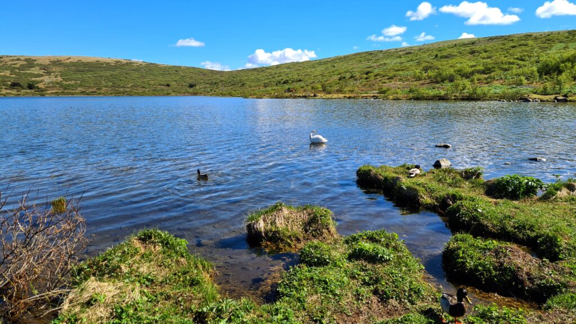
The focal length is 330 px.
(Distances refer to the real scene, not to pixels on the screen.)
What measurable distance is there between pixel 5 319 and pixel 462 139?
38745mm

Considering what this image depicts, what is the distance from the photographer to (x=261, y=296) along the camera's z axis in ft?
32.2

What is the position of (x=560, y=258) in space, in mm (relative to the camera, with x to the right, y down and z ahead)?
(8906, 3153, 10742)

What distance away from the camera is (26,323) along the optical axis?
8.19m

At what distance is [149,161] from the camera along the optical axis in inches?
1048

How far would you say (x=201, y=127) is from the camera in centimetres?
4716

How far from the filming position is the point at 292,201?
1836cm

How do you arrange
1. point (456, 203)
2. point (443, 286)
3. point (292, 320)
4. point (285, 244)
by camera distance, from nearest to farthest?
1. point (292, 320)
2. point (443, 286)
3. point (285, 244)
4. point (456, 203)

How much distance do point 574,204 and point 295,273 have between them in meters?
14.2

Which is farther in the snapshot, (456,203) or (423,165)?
(423,165)

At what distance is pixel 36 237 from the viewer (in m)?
8.18

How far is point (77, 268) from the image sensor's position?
9.18m

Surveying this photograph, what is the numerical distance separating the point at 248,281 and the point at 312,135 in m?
25.6

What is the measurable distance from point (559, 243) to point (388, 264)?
19.7ft

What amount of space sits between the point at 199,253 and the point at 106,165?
16.5 metres

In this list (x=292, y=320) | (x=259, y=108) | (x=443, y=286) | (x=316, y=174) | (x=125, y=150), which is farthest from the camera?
(x=259, y=108)

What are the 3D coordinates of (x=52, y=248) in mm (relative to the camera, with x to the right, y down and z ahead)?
(-5656, 2088, 7898)

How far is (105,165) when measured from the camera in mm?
24875

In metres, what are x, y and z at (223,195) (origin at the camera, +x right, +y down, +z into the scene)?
(-3.78, 1.96, 19.30)

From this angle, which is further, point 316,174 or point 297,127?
point 297,127

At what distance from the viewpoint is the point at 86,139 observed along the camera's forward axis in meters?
35.3

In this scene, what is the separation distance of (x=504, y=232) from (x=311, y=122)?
136 ft

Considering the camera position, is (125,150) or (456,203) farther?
(125,150)
